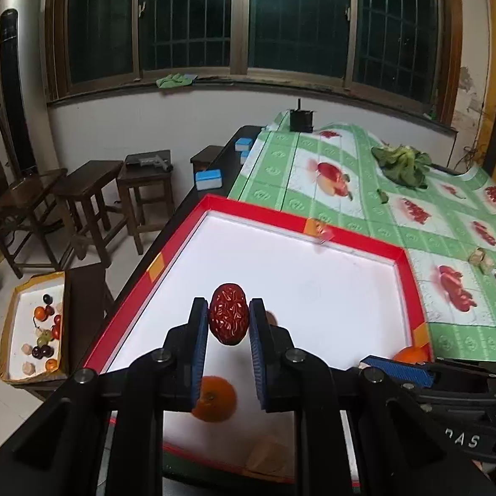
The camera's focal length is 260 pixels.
How far is it from the orange at (x=214, y=399) over to the wrinkled red date at (x=228, y=313)? (in centimeters)

7 cm.

Tell me the distance between the camera and the red-rimmed white tray. (in centimeters)

29 cm.

In terms of distance to the camera, which is greater: the orange or the wrinkled red date?

The orange.

how wide the wrinkled red date is? (in centimeters)

2 cm.

